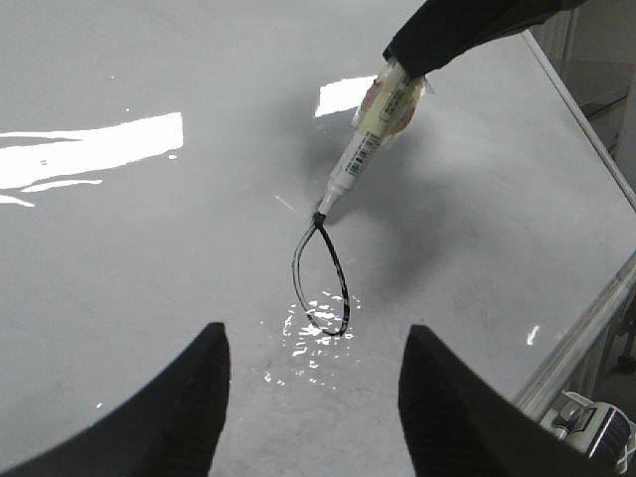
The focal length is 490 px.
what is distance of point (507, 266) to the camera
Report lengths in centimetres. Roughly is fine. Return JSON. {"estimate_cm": 36}
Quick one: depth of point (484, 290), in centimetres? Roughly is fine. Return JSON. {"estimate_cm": 33}
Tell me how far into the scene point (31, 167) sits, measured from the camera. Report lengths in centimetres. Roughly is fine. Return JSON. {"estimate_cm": 19}
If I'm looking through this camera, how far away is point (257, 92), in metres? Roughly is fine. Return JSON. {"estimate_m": 0.28}
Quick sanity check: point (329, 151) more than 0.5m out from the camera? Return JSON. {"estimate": false}
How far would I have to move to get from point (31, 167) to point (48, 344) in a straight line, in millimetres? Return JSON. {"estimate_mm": 66}
